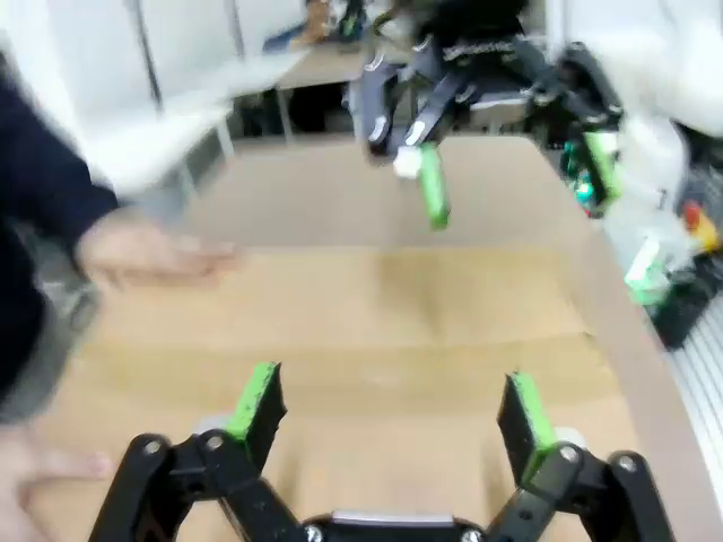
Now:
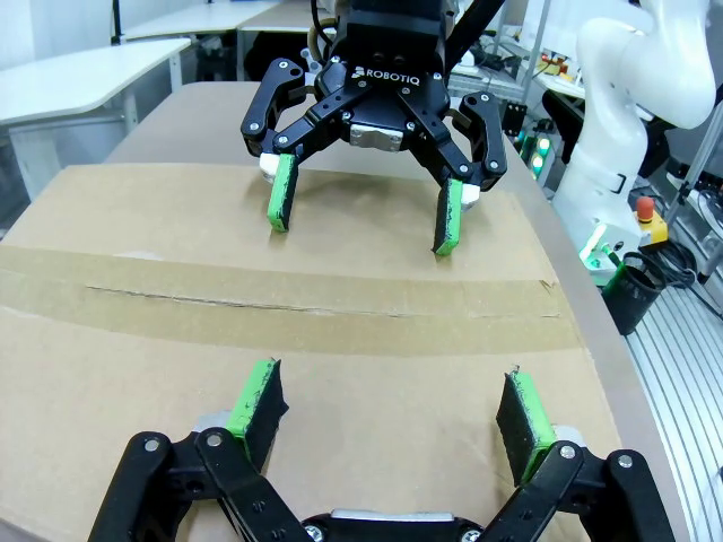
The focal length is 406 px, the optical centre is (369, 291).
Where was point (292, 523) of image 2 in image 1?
on the gripper
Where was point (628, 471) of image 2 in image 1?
on the gripper
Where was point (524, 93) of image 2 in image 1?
hidden
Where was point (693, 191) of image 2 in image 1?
out of view
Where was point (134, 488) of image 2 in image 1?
on the gripper
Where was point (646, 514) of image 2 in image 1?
on the gripper
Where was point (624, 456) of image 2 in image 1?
on the gripper
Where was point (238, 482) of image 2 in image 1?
on the gripper
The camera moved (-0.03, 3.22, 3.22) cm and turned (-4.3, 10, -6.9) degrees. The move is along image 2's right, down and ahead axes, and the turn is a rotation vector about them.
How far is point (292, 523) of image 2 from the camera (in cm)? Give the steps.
In image 1: it moves with the camera, so can't triangulate
Estimated depth ~ 6.6 cm
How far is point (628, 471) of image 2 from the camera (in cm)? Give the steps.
In image 1: it moves with the camera, so can't triangulate
Estimated depth ~ 7.8 cm
